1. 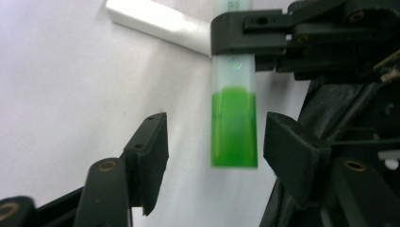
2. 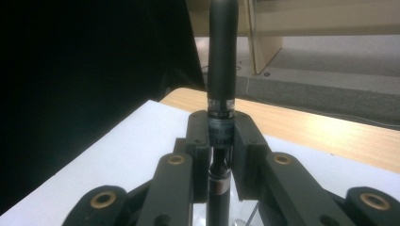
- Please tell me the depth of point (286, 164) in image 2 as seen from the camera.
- 6.8 cm
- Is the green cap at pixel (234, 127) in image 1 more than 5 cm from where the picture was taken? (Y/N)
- Y
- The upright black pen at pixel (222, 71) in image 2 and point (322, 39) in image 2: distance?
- 234.6 cm
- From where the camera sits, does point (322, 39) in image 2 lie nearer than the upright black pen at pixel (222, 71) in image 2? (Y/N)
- N
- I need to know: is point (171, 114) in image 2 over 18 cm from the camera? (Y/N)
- Y
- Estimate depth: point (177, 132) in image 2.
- 39.0 cm
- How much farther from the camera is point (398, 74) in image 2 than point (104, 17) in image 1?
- 118.2 cm
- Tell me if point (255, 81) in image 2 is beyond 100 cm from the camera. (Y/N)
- Y
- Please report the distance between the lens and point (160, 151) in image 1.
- 9.0 cm
